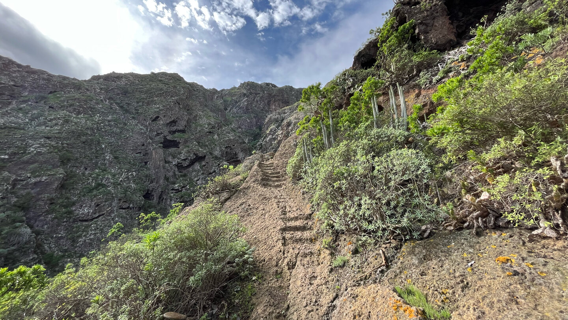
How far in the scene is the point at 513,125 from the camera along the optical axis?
8.54 ft

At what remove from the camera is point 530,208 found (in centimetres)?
204

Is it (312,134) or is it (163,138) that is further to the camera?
(163,138)

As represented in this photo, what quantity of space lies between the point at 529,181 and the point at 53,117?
47.3 meters

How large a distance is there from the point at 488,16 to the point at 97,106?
165ft

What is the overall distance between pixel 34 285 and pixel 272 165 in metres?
9.74

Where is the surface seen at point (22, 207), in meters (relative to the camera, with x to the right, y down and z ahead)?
(-29.97, 5.45, 21.59)

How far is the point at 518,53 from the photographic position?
13.6ft

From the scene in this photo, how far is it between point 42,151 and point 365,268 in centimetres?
4016

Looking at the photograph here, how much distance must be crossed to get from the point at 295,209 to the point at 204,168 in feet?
110

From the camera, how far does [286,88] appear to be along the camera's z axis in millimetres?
60562

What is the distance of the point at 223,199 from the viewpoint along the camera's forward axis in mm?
9242

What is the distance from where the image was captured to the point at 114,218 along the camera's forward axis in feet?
80.6

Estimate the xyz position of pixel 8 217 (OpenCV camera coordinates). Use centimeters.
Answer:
(-2955, 621, 2022)

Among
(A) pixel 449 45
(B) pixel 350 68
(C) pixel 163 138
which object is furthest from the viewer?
(C) pixel 163 138

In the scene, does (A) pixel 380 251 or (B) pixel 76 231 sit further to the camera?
(B) pixel 76 231

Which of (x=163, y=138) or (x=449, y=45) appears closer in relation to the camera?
(x=449, y=45)

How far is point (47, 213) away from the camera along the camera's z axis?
2223cm

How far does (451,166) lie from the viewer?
3.54 m

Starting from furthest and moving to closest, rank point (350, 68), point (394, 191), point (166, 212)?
point (166, 212) → point (350, 68) → point (394, 191)

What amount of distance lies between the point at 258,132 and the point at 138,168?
2711 cm

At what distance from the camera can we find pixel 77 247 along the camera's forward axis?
68.9ft

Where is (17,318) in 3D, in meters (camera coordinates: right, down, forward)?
(-4.40, 2.62, 3.11)
